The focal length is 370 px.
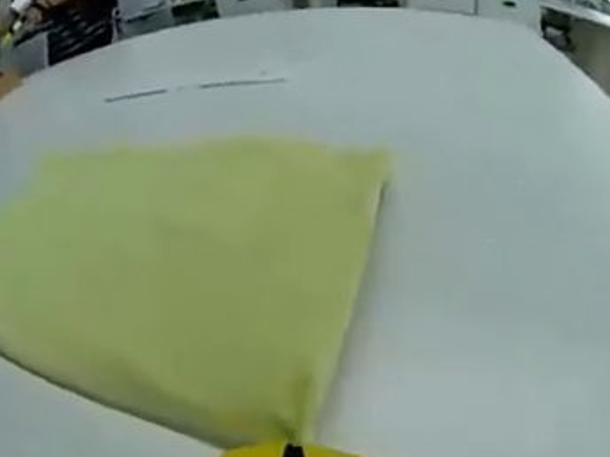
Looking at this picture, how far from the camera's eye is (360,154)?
259mm

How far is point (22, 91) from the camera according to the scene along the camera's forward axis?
838 mm

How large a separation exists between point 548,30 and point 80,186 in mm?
3983

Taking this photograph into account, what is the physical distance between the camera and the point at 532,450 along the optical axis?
104 millimetres

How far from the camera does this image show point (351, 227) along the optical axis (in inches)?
7.86

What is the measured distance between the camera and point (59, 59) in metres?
1.179

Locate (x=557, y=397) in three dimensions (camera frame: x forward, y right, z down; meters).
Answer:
(0.116, 0.105, 0.065)

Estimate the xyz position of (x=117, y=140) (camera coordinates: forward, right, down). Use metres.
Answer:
(0.360, -0.198, -0.099)

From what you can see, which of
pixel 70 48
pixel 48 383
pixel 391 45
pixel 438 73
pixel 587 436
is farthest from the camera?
pixel 70 48

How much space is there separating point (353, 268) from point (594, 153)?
0.830 ft

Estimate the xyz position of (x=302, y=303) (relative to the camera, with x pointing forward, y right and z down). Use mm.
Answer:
(165, -1, 34)

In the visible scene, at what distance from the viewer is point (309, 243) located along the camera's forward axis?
0.635ft

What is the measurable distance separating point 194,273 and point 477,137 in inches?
9.10

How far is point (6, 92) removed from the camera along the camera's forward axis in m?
0.938

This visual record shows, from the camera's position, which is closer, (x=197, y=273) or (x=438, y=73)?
(x=197, y=273)

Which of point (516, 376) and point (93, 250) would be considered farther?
point (93, 250)

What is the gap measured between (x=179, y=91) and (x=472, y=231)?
0.403 meters

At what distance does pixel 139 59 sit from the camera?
2.229ft

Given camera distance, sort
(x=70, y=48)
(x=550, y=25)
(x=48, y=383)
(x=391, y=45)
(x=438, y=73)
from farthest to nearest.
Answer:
(x=550, y=25)
(x=70, y=48)
(x=391, y=45)
(x=438, y=73)
(x=48, y=383)

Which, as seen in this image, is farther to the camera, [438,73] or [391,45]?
[391,45]

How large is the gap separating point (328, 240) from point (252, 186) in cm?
7.1

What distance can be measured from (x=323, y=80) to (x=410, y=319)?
323 millimetres

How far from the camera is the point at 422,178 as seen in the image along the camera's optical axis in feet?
0.752
